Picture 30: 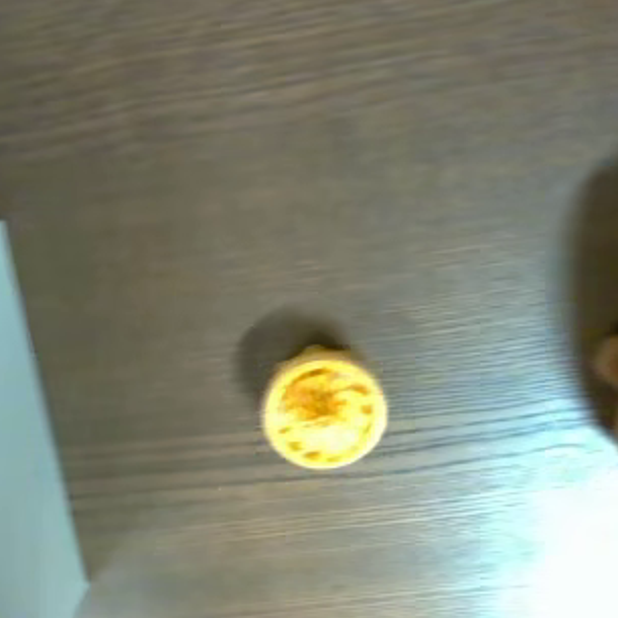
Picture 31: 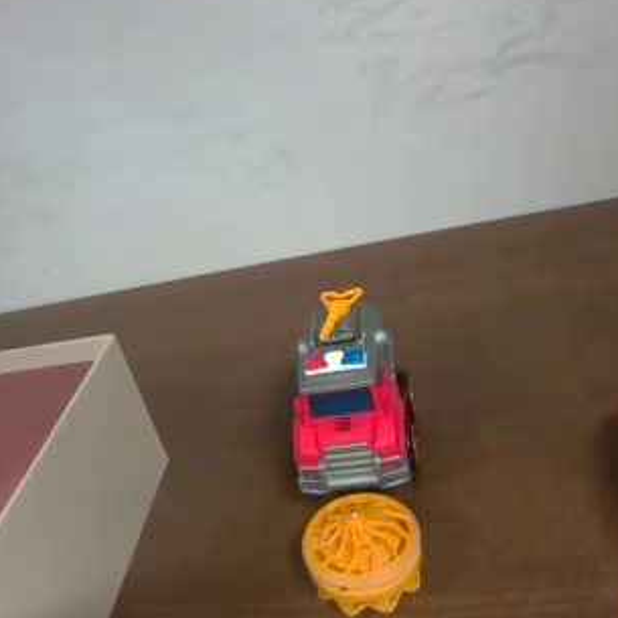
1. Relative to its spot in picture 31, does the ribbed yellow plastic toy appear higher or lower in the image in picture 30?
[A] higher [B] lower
A
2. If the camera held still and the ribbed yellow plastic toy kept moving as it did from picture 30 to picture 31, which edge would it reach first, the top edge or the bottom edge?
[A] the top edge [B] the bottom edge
B
